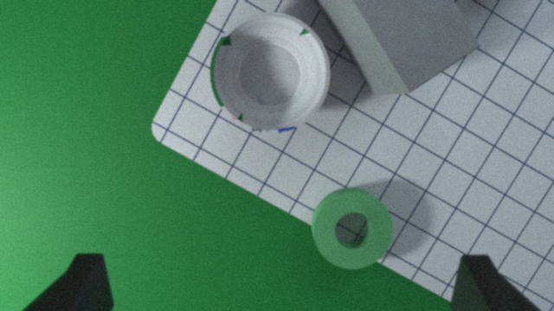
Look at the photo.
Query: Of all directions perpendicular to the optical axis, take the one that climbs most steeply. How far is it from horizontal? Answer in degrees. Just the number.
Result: 7
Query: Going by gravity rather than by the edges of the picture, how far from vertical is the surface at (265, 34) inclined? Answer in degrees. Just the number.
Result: 36
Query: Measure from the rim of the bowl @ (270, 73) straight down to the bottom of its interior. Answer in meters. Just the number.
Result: 0.027
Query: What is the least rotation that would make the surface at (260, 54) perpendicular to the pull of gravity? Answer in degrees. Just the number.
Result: 0
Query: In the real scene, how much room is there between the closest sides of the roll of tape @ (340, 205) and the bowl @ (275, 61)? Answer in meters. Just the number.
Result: 0.069
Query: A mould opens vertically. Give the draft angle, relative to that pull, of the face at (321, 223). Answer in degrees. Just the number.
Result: 90
